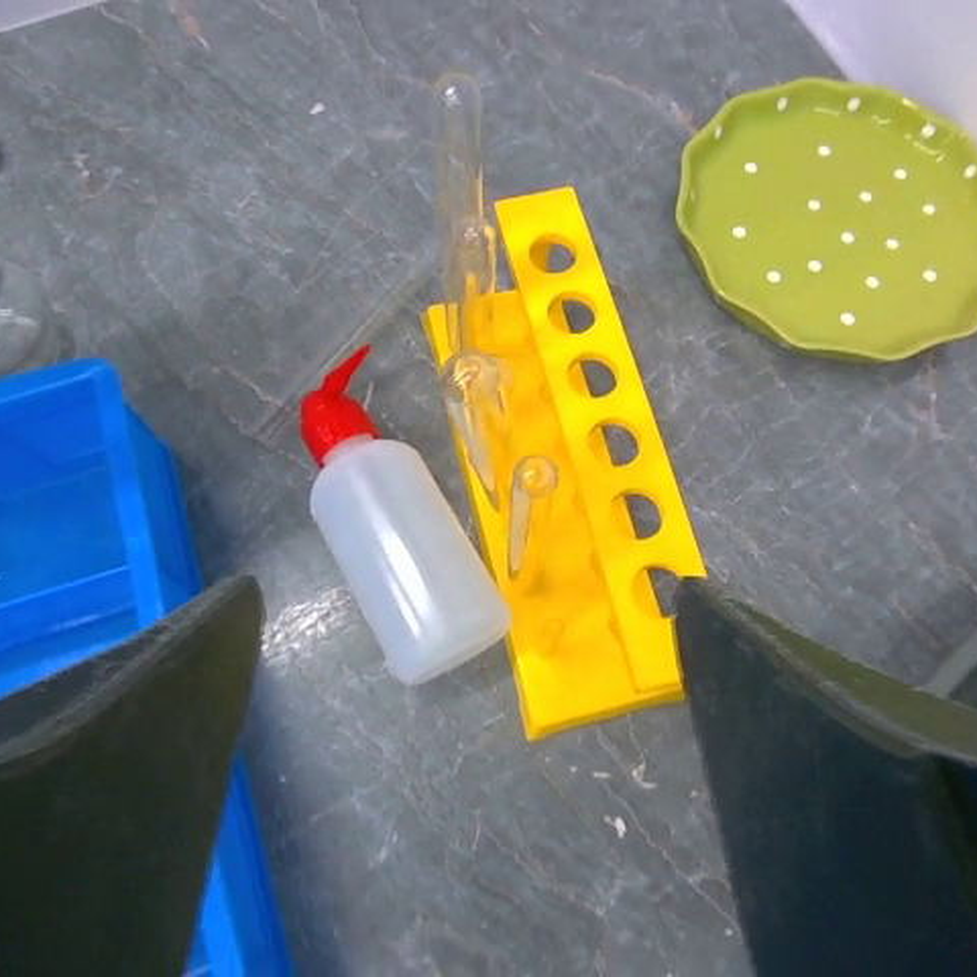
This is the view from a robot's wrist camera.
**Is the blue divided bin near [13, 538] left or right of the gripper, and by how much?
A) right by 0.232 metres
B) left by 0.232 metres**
B

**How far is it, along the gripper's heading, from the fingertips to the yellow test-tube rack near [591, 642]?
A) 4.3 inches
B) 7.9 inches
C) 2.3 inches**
A

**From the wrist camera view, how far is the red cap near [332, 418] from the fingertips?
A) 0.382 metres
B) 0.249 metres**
B

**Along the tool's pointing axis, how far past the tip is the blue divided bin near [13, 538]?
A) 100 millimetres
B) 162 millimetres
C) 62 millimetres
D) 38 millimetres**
B

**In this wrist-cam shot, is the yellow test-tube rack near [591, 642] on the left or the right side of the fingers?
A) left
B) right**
B

